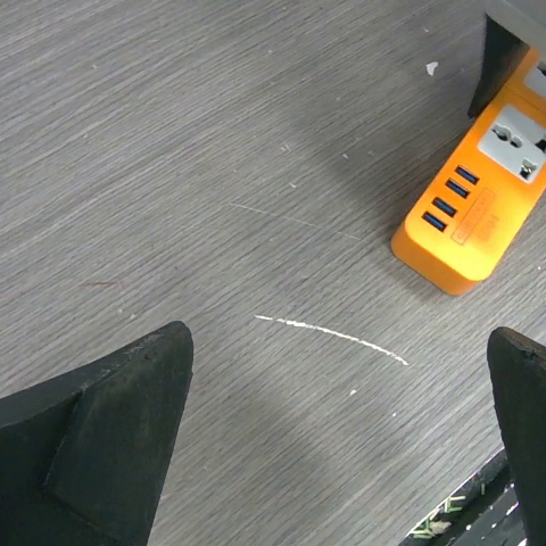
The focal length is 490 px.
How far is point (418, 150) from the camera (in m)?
0.282
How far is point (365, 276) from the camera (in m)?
0.258
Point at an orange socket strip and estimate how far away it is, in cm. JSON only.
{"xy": [455, 233], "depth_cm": 23.8}
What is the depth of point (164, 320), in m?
0.239
